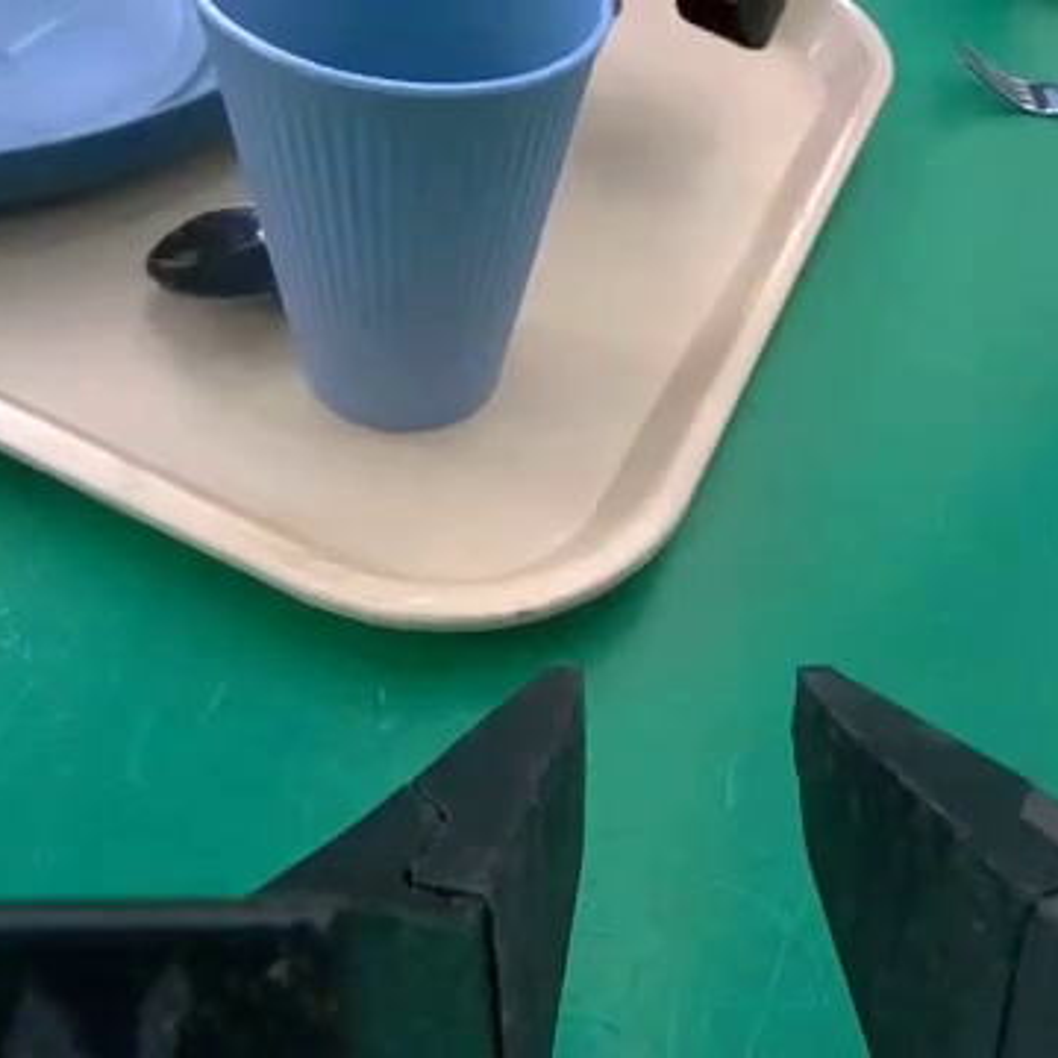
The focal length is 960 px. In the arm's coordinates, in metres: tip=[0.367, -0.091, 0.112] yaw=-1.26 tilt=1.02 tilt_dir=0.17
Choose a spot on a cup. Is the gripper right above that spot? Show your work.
Cup: at (404, 101)
Spot straight below the gripper: (537, 944)
Gap right in the picture: about -0.047 m
Gap up in the picture: about 0.113 m
Picture right, in the arm's axes = (cos(yaw), sin(yaw)) = (cos(-1.26), sin(-1.26)) = (0.306, -0.952)
Picture up, in the arm's axes = (-sin(yaw), cos(yaw)) = (0.952, 0.306)
Move = gap right * picture right + gap up * picture up = -0.047 * (0.306, -0.952) + 0.113 * (0.952, 0.306) = (0.093, 0.079) m
Target = tip + move = (0.367, -0.091) + (0.093, 0.079) = (0.460, -0.012) m
Distance to move = sqrt(0.093^2 + 0.079^2) = 0.122 m
Lined up (within 0.02 m)? 0.122 >= 0.02, so no
